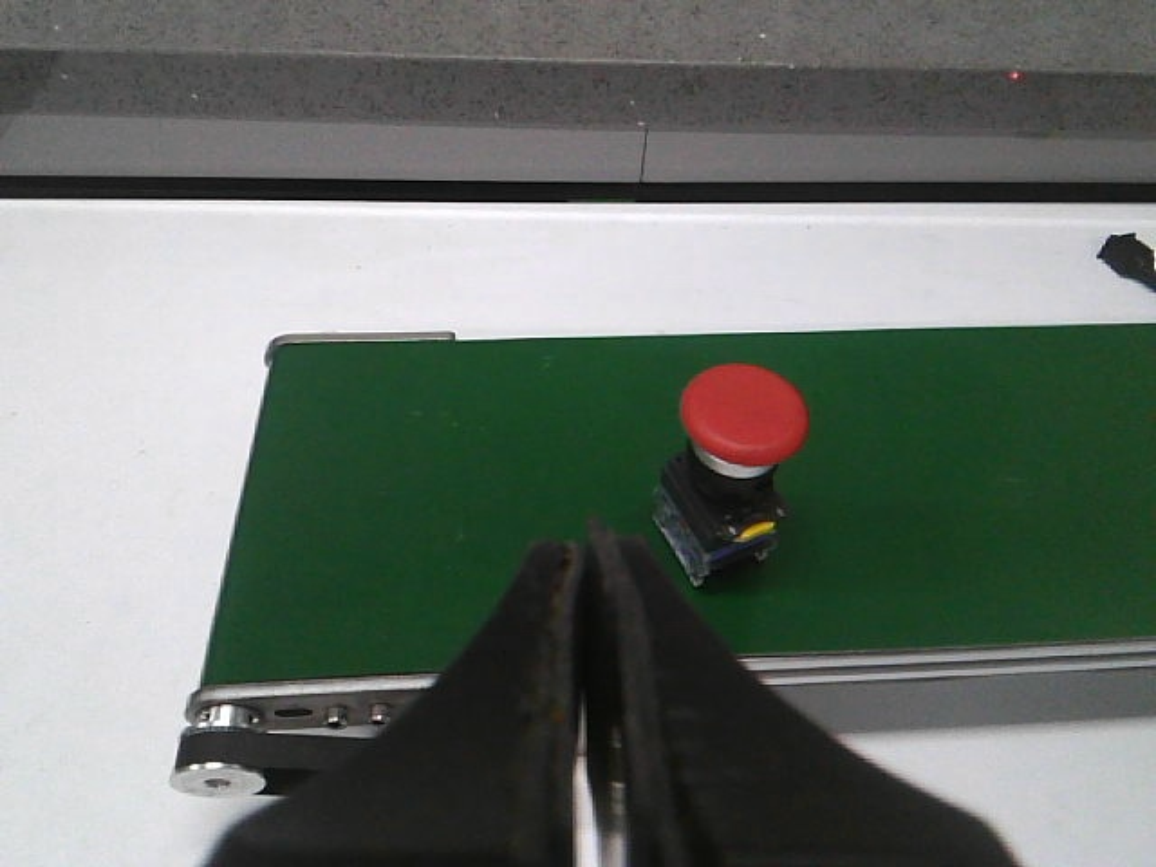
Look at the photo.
**What's the red button's width? I need it in centimeters. Format: JSON**
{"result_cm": 3.7}

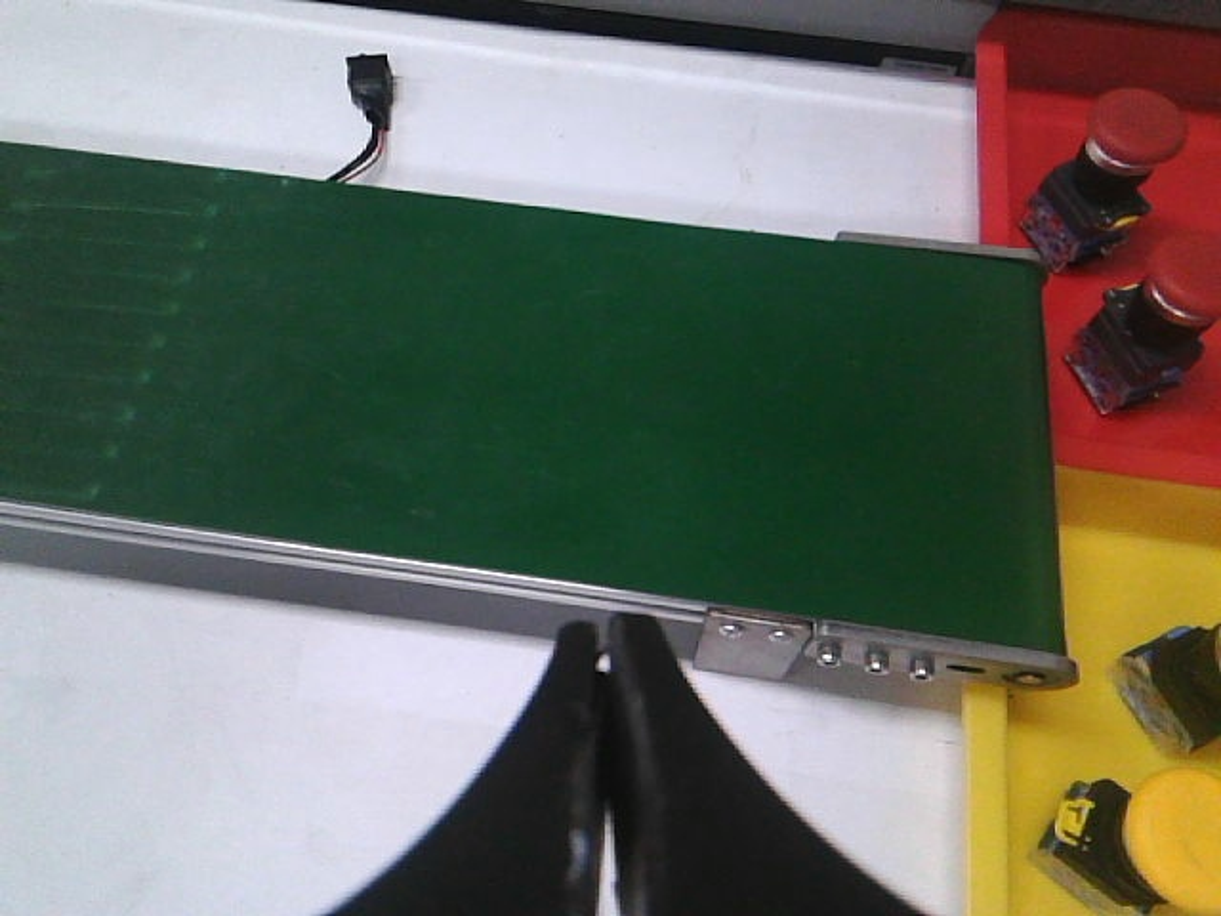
**What's the red mushroom-head button at (1138, 124)'s width? I need it in centimeters. Format: JSON**
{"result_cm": 3.6}

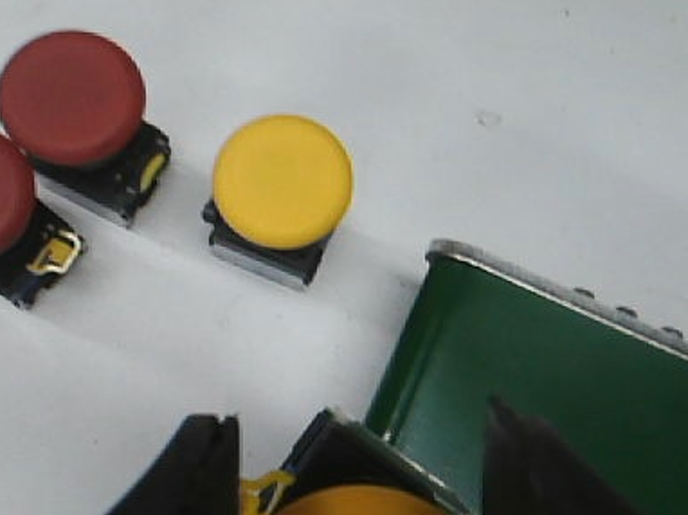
**What's the yellow button at (281, 173)'s width? I need it in centimeters. Format: JSON**
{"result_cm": 3.8}

